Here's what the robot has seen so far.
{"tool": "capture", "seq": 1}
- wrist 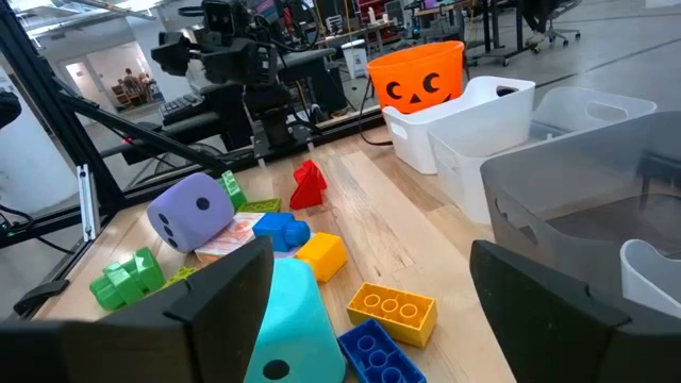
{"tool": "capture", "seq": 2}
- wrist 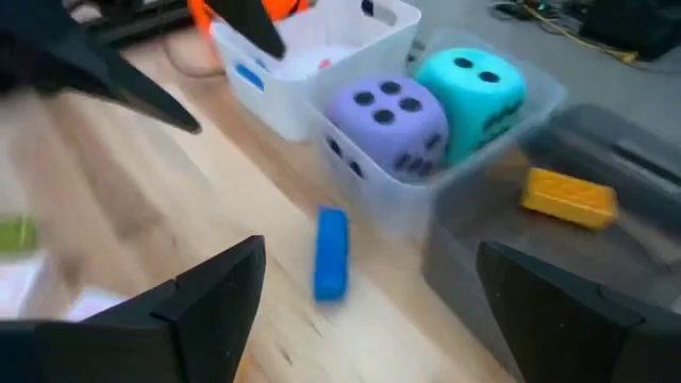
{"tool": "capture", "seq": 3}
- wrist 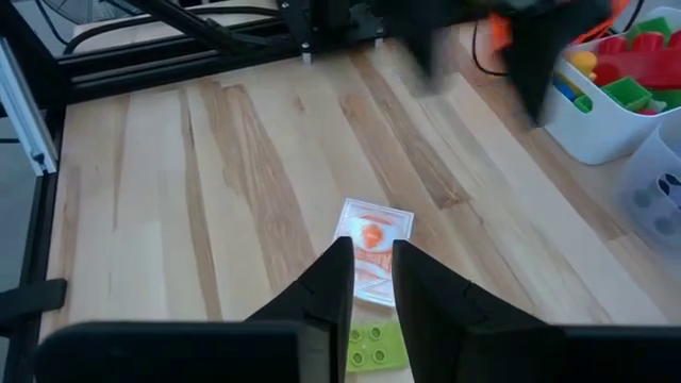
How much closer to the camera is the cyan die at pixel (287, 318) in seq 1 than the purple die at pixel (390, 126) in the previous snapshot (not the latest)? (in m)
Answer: 0.052 m
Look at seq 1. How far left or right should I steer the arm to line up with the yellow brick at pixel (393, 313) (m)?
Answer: right by 0.029 m
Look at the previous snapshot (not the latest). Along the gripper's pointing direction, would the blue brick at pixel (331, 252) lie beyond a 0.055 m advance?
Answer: yes
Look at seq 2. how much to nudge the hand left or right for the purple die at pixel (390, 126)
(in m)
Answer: right by 0.025 m
